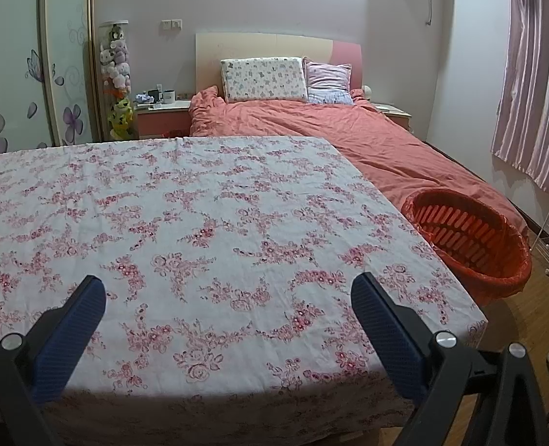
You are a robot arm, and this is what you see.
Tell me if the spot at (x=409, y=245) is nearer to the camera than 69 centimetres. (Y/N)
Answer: Y
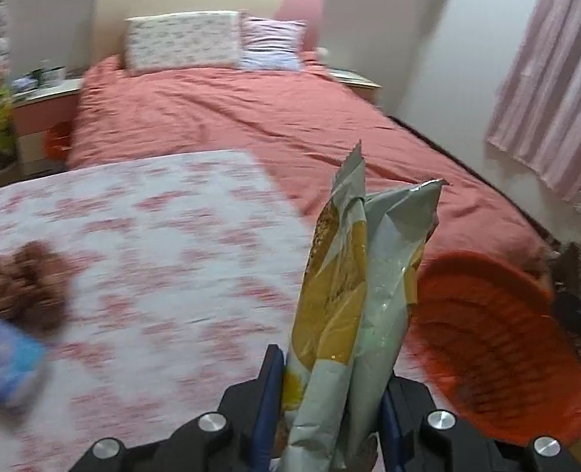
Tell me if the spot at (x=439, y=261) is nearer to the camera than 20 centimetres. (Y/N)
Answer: N
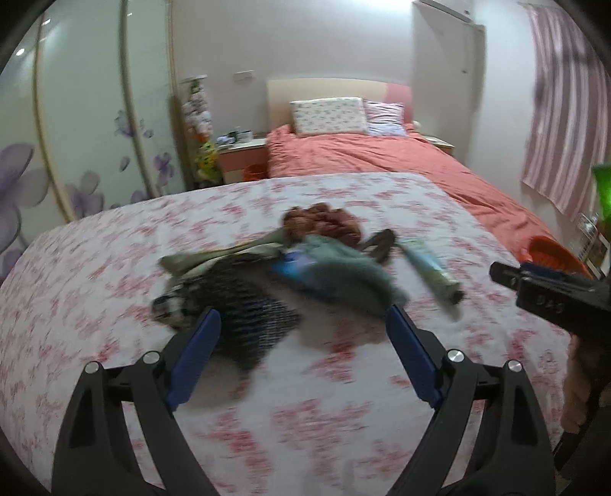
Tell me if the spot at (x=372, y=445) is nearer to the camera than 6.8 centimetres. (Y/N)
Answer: N
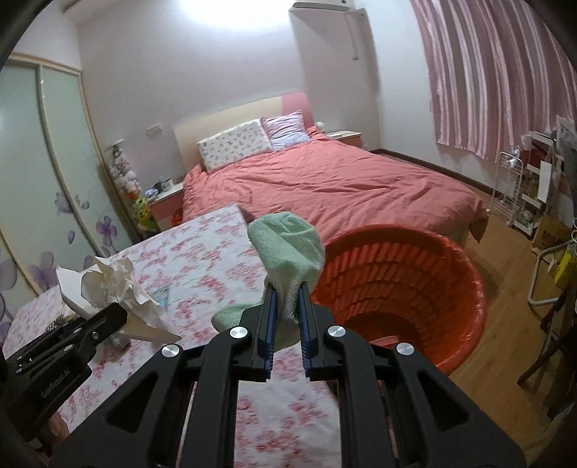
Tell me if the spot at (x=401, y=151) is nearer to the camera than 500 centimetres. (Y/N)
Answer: Y
